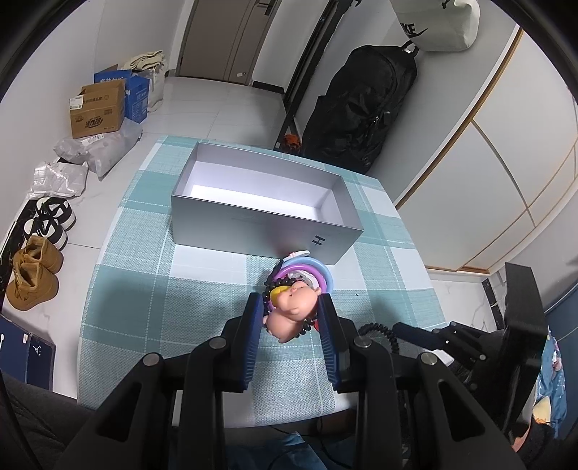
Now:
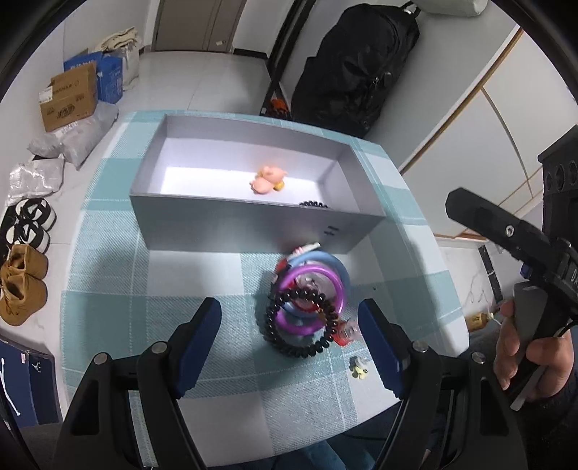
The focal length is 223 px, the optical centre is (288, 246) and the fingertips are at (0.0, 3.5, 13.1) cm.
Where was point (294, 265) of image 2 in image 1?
[286, 265]
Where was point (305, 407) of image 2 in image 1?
[287, 385]
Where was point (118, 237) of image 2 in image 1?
[150, 231]
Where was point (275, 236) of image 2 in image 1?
[274, 242]
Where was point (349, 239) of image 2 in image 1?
[335, 251]
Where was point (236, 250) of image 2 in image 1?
[244, 251]
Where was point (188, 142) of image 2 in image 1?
[213, 166]
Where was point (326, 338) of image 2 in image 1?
[307, 324]
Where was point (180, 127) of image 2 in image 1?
[208, 153]
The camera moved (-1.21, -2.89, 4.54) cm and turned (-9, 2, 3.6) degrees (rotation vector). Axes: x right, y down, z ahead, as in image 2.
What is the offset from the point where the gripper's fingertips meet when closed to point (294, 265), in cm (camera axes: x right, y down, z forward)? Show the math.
In image 1: (286, 265)
Lens distortion: small
With the camera's turn undone = (286, 265) rotated by (9, -2, -3.6) degrees = (278, 230)
Disparity in y = 230 - 265 = -35 px
Pixels from centre = 230 - 246 = -16 px
Depth = (focal length * move down - pixels from centre * move ahead) / disparity = (223 * (-2.89) - (-16) * 4.54) / (-35) = (-644.47 - (-72.64)) / (-35) = -571.83 / (-35) = 16.3 cm
Right of the camera = (x - centre x) * depth / focal length = (294 - 288) * 16.3 / 223 = 0.4 cm
Down from the camera = (y - centre y) * depth / focal length = (265 - 246) * 16.3 / 223 = 1.4 cm
From the fingertips = (right, down, depth) - fingertips = (0.4, 1.4, 16.3) - (0.0, 3.5, 13.1) = (0.4, -2.1, 3.2) cm
Between the fingers? no
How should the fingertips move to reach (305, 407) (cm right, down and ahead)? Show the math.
In image 1: (287, 385)
Lens distortion: too large to triangulate
Depth by eye ≈ 12.9 cm
Right of the camera ≈ 1.3 cm
Down from the camera ≈ 11.5 cm
From the fingertips = (right, down, depth) - fingertips = (1.3, 11.5, 12.9) - (0.0, 3.5, 13.1) = (1.3, 8.0, -0.2) cm
Between the fingers? no
